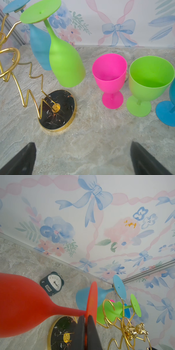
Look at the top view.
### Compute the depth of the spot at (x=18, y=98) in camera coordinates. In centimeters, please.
51.1 cm.

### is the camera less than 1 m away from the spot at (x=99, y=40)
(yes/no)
Yes

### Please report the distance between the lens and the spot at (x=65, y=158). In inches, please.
I'd estimate 13.3 in.

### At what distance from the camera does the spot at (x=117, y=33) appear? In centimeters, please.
Roughly 51.2 cm.

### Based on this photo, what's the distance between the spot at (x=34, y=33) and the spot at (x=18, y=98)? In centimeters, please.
Just about 34.8 cm.

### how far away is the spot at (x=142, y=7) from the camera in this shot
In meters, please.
Its depth is about 0.404 m.

